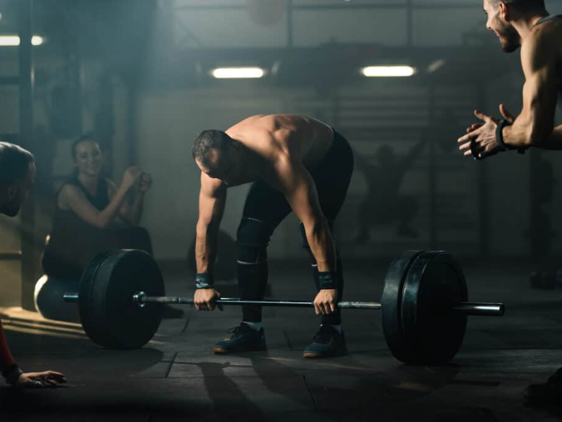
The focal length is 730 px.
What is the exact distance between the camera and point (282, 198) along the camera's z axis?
2911mm

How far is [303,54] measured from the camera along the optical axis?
7.16 m

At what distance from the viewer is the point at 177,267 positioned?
7.51 meters

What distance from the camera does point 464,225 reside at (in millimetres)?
8476

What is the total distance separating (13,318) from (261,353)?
5.81ft

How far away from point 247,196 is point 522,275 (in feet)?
13.9

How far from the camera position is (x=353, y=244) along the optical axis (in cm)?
835

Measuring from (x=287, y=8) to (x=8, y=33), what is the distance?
287 centimetres

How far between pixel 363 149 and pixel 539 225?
2.08m

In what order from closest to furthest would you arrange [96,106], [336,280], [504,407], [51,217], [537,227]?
[504,407] < [336,280] < [51,217] < [96,106] < [537,227]

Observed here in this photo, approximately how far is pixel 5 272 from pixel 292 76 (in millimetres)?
4110

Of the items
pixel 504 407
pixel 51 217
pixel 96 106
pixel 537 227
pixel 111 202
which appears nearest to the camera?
pixel 504 407

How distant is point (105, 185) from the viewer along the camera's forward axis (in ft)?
12.8

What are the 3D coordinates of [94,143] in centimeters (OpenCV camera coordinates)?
(-99, -36, 385)

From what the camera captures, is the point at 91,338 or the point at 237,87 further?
the point at 237,87

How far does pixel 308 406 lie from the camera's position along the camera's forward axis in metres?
2.01

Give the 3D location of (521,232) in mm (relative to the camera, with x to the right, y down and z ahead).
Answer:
(2794, 251, 8519)

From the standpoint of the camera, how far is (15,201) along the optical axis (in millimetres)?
2028

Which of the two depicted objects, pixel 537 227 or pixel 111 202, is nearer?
pixel 111 202

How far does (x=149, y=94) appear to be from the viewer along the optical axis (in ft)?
27.4

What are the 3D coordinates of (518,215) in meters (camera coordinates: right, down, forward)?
(2.76, 0.05, 8.52)

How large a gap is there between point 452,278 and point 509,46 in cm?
84

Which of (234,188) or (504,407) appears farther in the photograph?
(234,188)
